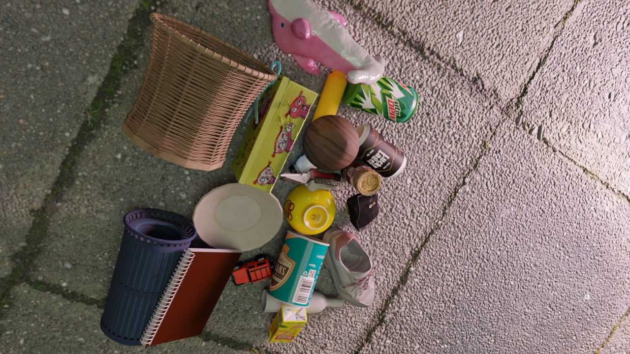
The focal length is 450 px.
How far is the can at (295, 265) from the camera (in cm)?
99.7
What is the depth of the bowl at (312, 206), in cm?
100.2
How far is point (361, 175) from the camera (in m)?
0.957
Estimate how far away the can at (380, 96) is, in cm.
95.3
